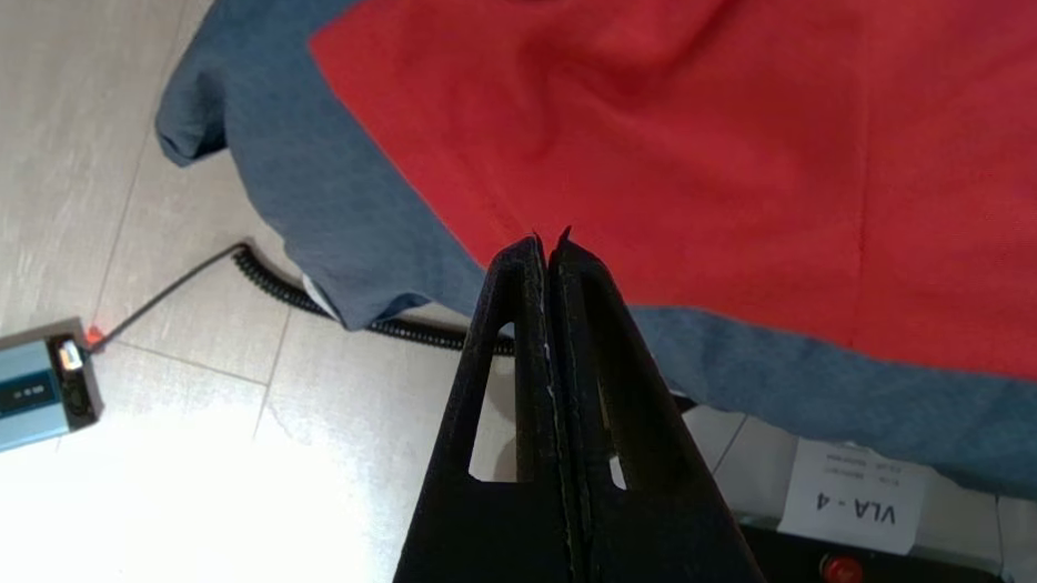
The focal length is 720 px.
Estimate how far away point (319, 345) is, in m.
0.796
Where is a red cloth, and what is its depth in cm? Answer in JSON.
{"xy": [828, 86], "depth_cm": 20.6}
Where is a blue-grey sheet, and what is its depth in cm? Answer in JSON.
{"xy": [231, 102], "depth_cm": 24.9}
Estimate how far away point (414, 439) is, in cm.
80.4
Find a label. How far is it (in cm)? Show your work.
Location: (858, 491)
Endpoints: (791, 483), (922, 511)
Size in pixels = √((922 − 791)² + (511 − 483)²) = 134 px
True size ≈ 10.3 cm
Distance = focal length × true size / size in pixels = 720 × 10.3 / 134 = 55.3 cm
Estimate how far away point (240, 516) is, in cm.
79.6
